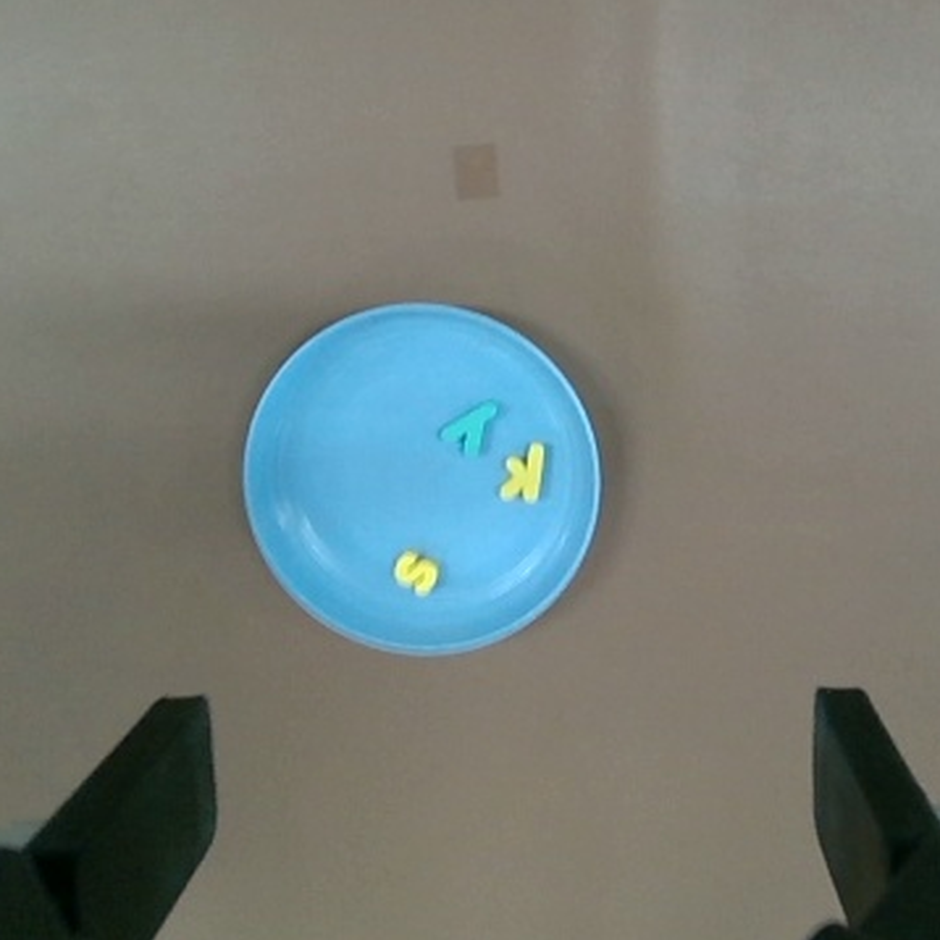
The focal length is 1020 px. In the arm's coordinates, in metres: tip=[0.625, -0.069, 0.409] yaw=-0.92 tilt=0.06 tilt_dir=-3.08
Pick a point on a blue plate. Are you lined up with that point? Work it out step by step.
Blue plate: pixel (397, 426)
Spot straight below the gripper: (589, 336)
Offset right in the picture: about -0.110 m
Offset up in the picture: about -0.050 m
Picture right, in the arm's axes = (cos(yaw), sin(yaw)) = (cos(-0.92), sin(-0.92)) = (0.606, -0.796)
Picture up, in the arm's axes = (-sin(yaw), cos(yaw)) = (0.796, 0.606)
Move = offset right * picture right + offset up * picture up = -0.110 * (0.606, -0.796) + (-0.050) * (0.796, 0.606) = (-0.106, 0.057) m
Goal = tip + move = (0.625, -0.069) + (-0.106, 0.057) = (0.519, -0.012) m
Length of the move = sqrt((-0.106)^2 + 0.057^2) = 0.120 m
Lined up (within 0.02 m)? 0.120 >= 0.02, so no
